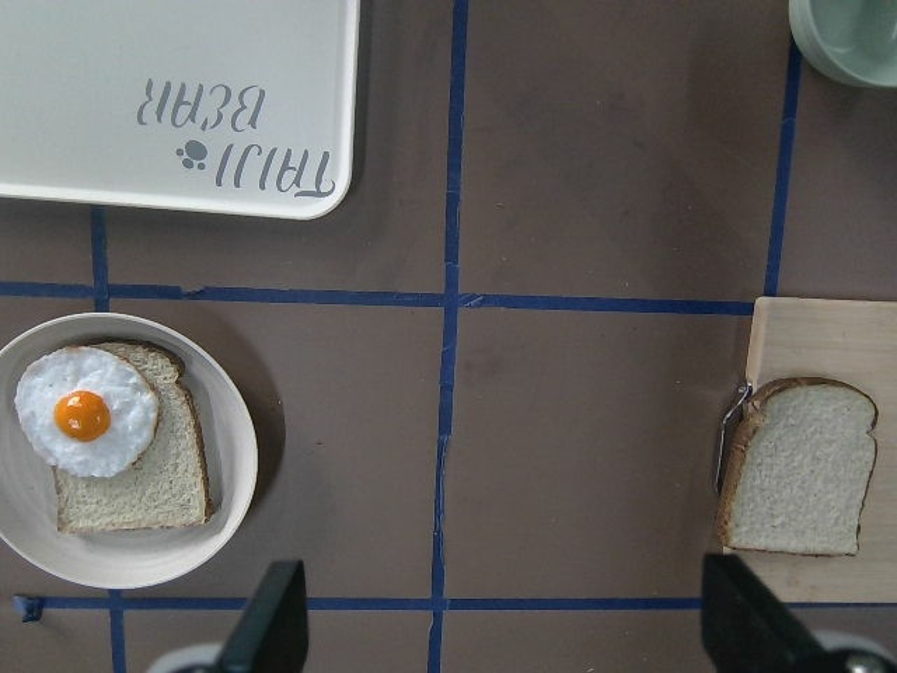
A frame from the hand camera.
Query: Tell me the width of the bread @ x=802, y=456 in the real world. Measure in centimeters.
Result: Looks like 10.8 cm.
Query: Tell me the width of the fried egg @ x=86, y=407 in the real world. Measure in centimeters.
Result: Looks like 9.1 cm.
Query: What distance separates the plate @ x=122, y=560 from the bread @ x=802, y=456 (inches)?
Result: The distance is about 19.8 in.
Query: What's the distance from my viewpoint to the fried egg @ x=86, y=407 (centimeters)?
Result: The fried egg @ x=86, y=407 sits about 43.1 cm away.
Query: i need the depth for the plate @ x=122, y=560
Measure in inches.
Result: About 18.6 in from the camera.
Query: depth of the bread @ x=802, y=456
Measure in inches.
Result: It's about 18.7 in away.
